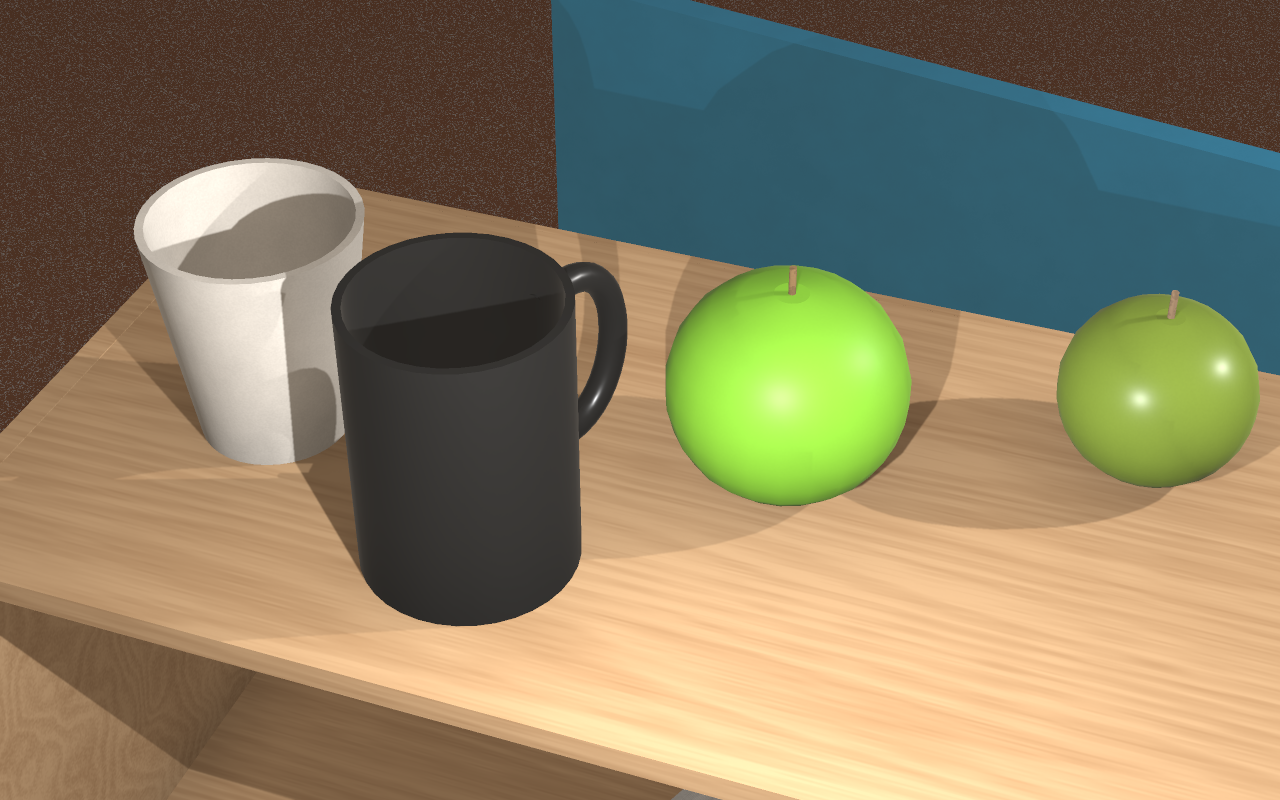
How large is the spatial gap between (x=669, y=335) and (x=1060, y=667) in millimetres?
214

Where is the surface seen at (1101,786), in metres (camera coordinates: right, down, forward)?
(0.137, 0.115, 0.630)

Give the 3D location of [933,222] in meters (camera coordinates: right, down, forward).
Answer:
(0.199, -0.120, 1.442)

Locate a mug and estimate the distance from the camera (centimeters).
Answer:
[472,435], 63.5 centimeters

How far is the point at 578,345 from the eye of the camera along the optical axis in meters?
0.802

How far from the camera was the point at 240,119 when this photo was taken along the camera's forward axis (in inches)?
134.55

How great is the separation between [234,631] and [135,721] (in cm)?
22.7

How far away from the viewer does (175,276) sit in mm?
690

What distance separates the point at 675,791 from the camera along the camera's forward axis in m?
0.932

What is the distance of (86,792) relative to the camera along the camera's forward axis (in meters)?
0.858

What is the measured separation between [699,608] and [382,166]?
268.3 cm

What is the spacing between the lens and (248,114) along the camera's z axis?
3430 mm

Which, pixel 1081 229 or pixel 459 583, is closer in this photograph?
pixel 459 583

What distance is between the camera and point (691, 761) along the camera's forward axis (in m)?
0.638

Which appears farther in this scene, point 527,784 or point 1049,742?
point 527,784

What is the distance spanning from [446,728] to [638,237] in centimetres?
68.5

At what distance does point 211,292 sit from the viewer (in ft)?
2.259

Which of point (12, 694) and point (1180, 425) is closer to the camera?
point (1180, 425)
